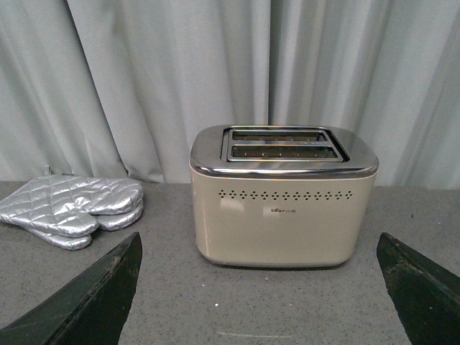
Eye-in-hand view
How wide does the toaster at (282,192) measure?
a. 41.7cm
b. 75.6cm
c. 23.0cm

c.

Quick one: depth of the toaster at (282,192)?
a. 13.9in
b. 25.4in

a.

